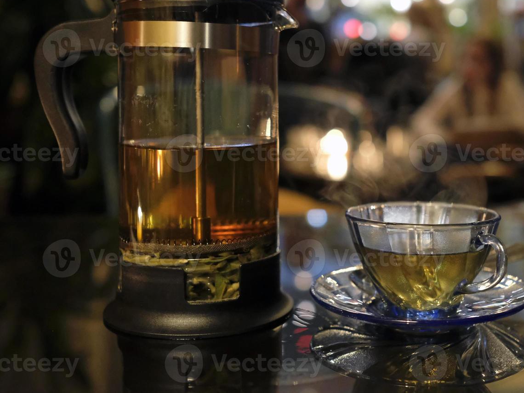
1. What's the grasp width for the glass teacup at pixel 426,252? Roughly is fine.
Close to 9 cm.
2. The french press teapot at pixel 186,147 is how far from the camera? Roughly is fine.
It's about 61 cm away.
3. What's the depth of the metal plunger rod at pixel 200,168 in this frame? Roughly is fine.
Close to 60 cm.
